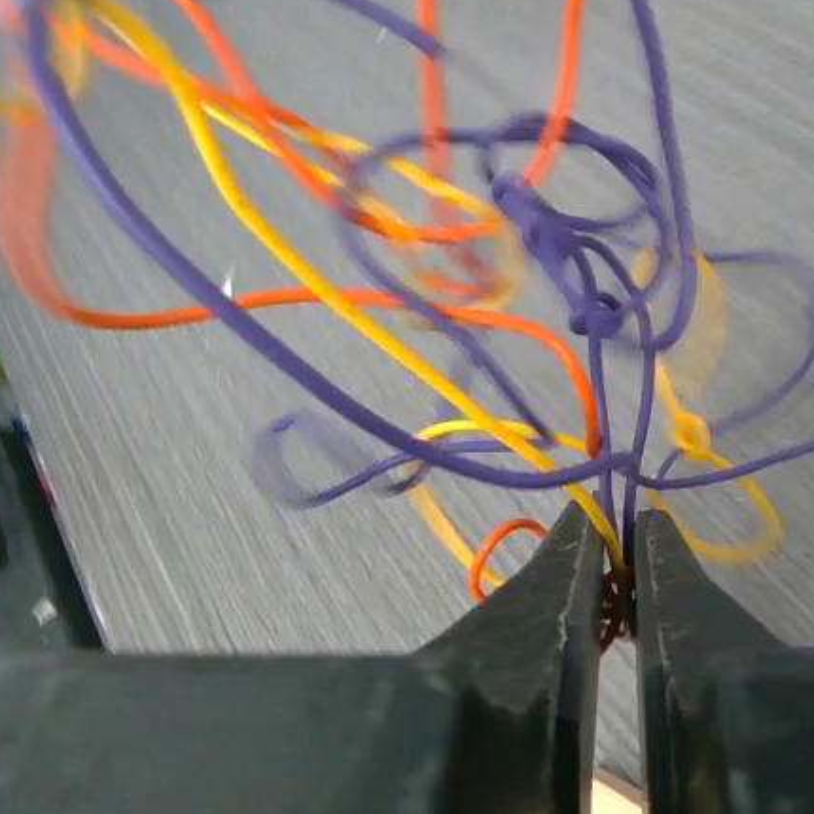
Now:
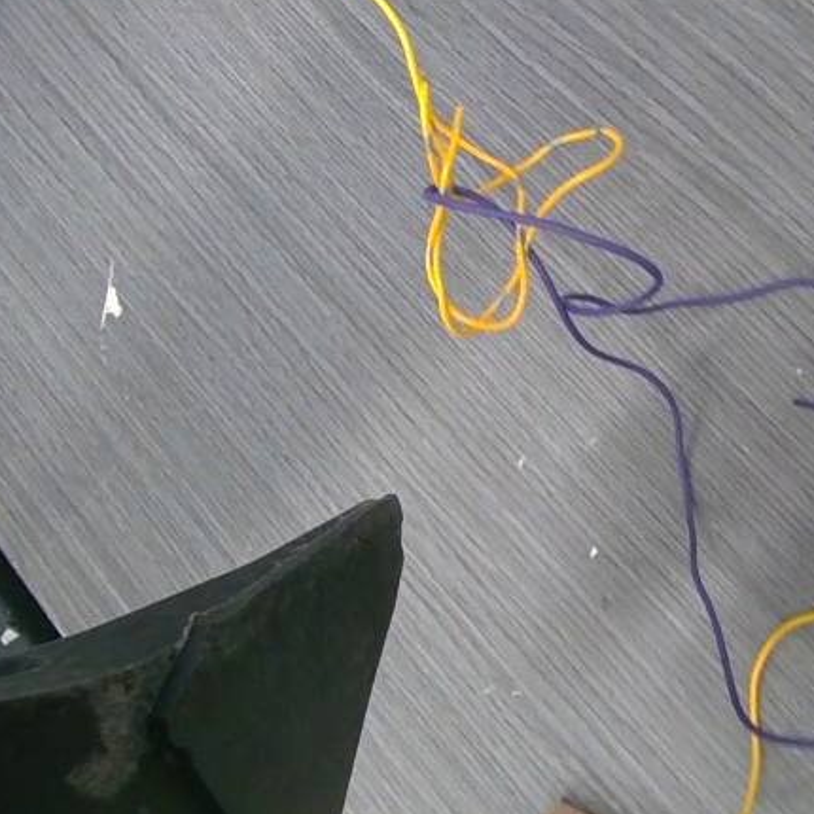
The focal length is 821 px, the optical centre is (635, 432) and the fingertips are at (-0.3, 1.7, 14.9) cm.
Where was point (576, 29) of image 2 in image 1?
[669, 44]
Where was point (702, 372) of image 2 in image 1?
[771, 295]
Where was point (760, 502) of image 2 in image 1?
out of view
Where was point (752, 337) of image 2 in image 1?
out of view
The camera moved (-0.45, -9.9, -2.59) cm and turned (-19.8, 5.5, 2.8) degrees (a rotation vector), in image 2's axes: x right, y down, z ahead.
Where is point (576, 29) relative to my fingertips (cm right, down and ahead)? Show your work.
Same point in image 1: (669, 44)
Lens distortion: small
Corrected for the turn = (669, 44) rotated by (19.8, -5.5, -2.8) degrees = (555, -393)
Disparity in y = -393 - 29 = -422 px
Pixels from centre = -393 - 432 = -825 px
Depth = (focal length · move down - pixels from centre · move ahead) / disparity = (821 · (-9.9) - (-825) · (-2.59)) / (-422) = (-8127.9 - 2136.75) / (-422) = -10264.65 / (-422) = 24.3 cm
Right of the camera = (x - centre x) · depth / focal length = (576 - 635) · 24.3 / 821 = -1.7 cm
Down from the camera = (y - centre y) · depth / focal length = (29 - 432) · 24.3 / 821 = -11.9 cm
Offset = (right, down, depth) - fingertips = (-1.7, -11.9, 24.3) - (-0.3, 1.7, 14.9) = (-1.4, -13.6, 9.4) cm
Between the fingers? no
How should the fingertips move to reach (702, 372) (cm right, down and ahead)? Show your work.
Same point in image 1: (771, 295)
Lens distortion: small
Corrected for the turn = (771, 295) rotated by (19.8, -5.5, -2.8) degrees = (688, -30)
Disparity in y = -30 - 372 = -402 px
Pixels from centre = -30 - 432 = -462 px
Depth = (focal length · move down - pixels from centre · move ahead) / disparity = (821 · (-9.9) - (-462) · (-2.59)) / (-402) = (-8127.9 - 1196.58) / (-402) = -9324.48 / (-402) = 23.2 cm
Right of the camera = (x - centre x) · depth / focal length = (702 - 635) · 23.2 / 821 = 1.9 cm
Down from the camera = (y - centre y) · depth / focal length = (372 - 432) · 23.2 / 821 = -1.7 cm
Offset = (right, down, depth) - fingertips = (1.9, -1.7, 23.2) - (-0.3, 1.7, 14.9) = (2.2, -3.4, 8.3) cm
Between the fingers? no
